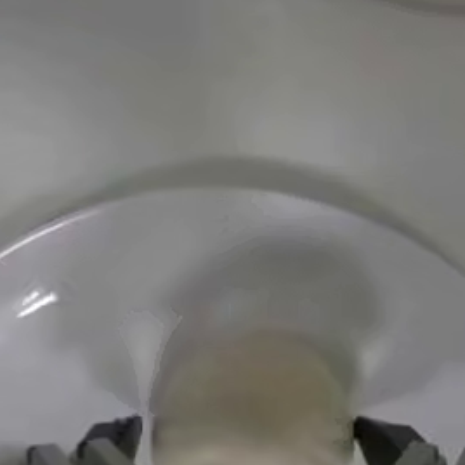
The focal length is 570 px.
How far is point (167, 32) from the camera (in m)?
0.271
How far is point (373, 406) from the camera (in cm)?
24.3
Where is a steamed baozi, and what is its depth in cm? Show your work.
Location: (248, 406)
Edges: (155, 406), (349, 406)
Size in the image = 349 - 155 = 194 px
True size ≈ 8.1 cm
Distance = focal length × true size / size in the image = 570 × 8.1 / 194 = 23.8 cm
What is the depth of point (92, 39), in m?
0.269
